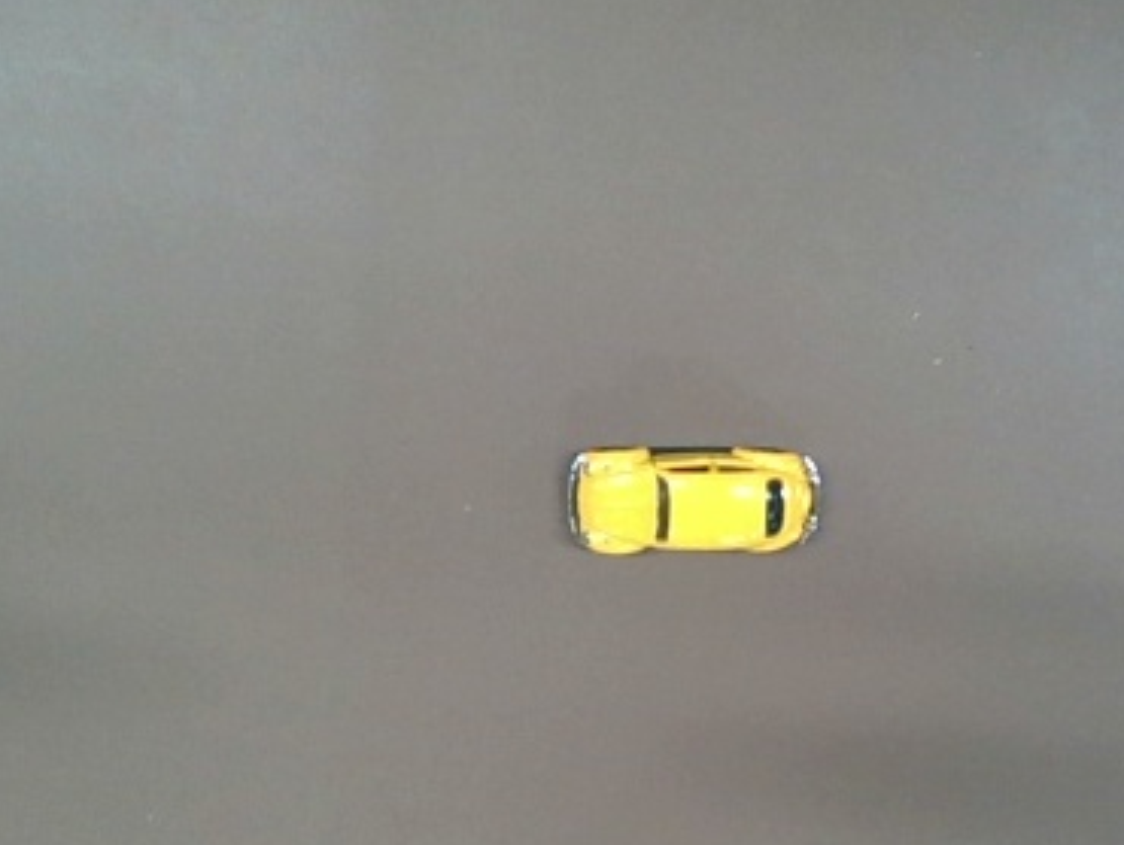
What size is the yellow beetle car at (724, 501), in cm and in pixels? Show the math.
Physical span ≈ 11.2 cm
Edge pixels: (569, 501), (818, 501)
Span in the image = 818 - 569 = 249 px
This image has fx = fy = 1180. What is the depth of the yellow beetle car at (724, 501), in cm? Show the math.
Distance from the camera = focal length * physical span / span in the image = 1180 * 11.2 / 249 = 53.1 cm
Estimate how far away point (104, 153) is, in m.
0.509
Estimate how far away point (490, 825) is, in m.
0.586
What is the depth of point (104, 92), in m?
0.503
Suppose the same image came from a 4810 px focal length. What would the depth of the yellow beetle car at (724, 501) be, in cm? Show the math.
Distance from the camera = focal length * physical span / span in the image = 4810 * 11.2 / 249 = 216.4 cm
